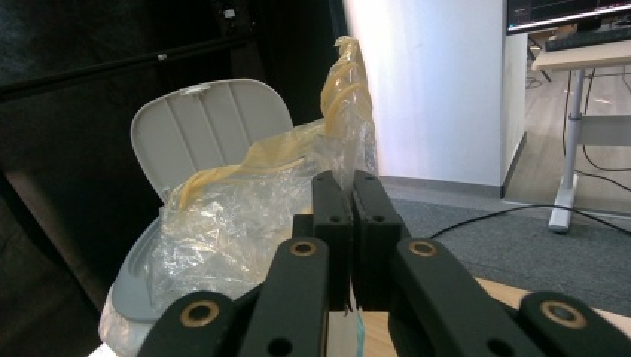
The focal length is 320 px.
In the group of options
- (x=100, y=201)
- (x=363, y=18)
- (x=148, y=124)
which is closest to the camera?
(x=148, y=124)

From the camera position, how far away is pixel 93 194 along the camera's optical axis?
41.84 inches

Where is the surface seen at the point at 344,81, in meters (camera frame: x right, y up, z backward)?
(0.012, 0.038, -0.128)

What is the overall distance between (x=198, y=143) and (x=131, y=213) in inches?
39.31

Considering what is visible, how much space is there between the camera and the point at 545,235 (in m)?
1.348

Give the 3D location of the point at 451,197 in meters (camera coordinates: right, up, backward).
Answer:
(0.751, -0.105, -1.775)

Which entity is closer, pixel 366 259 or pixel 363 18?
pixel 366 259

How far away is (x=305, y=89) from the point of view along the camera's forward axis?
148.9cm

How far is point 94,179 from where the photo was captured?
1.058 meters

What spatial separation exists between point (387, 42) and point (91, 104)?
1313 mm

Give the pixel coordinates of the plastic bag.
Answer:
[253, 216]

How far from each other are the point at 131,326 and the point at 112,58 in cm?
110.1

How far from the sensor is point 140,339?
0.724 feet

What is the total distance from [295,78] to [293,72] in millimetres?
27

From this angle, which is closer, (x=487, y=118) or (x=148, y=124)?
(x=148, y=124)

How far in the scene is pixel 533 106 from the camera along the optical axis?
102.75 inches

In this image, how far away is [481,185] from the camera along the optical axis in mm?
1688

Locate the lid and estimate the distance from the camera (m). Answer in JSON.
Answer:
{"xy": [212, 130], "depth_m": 0.334}

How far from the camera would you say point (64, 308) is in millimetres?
1047
